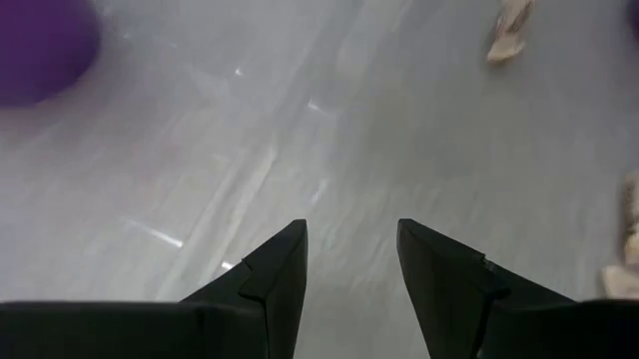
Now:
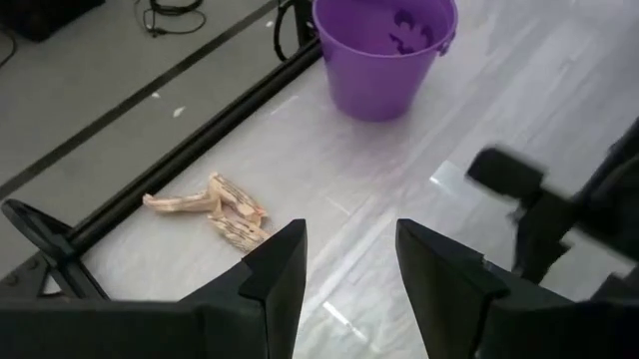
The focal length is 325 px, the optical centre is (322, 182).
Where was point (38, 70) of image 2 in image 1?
out of view
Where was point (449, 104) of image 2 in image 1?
[169, 49]
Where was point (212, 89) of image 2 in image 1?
out of view
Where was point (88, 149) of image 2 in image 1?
out of view
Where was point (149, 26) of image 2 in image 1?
out of view
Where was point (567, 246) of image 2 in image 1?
moved
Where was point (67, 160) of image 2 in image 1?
out of view
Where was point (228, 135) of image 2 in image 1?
out of view
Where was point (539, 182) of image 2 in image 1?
moved
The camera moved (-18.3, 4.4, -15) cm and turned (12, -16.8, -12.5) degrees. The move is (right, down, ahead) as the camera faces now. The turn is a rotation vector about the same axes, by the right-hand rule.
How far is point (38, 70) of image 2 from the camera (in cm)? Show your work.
Match in image 1: out of view, so can't triangulate
Depth ≈ 168.2 cm
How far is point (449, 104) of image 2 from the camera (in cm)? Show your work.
Match in image 1: (169, 49)
Lens distortion: small
Without the rotation = (169, 49) rotated by (-12, 16.8, 12.5) degrees = (300, 114)
Disparity in x = 300 - 449 = -149 px
Pixels from centre = 300 - 322 = -22 px
Depth = (focal length * move right - pixels from centre * move ahead) / disparity = (325 * (-18.3) - (-22) * (-15)) / (-149) = (-5947.5 - 330) / (-149) = -6277.5 / (-149) = 42.1 cm
